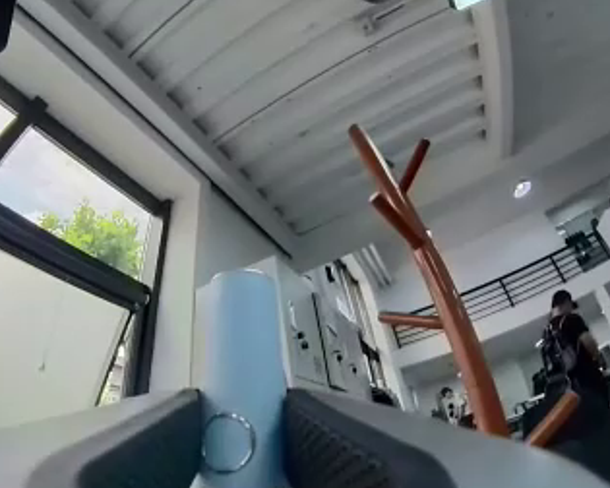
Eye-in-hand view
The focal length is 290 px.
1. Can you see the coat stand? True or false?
true
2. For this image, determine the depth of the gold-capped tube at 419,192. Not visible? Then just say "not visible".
not visible
